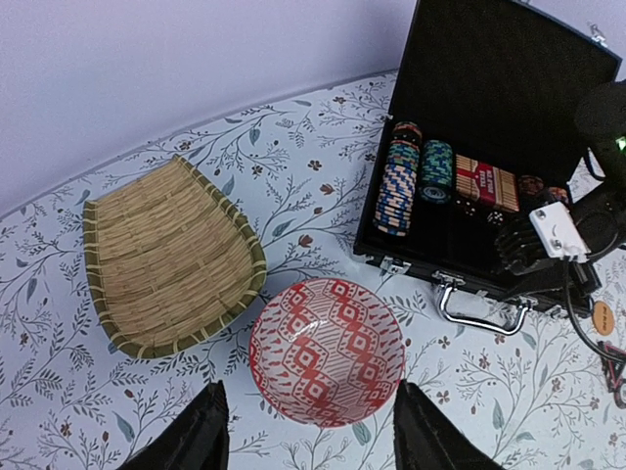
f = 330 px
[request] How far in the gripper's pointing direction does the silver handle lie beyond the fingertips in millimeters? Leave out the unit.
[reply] 193
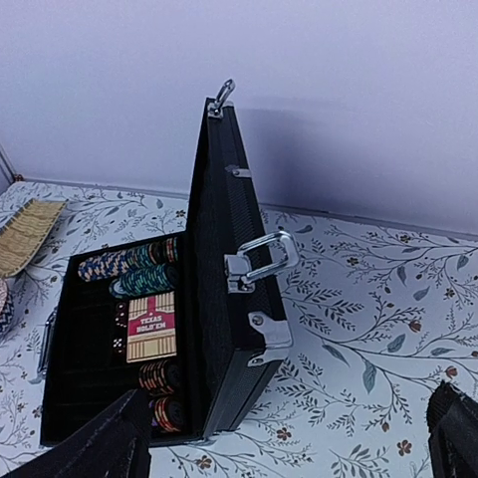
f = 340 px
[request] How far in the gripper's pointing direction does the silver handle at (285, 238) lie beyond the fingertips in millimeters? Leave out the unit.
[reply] 98
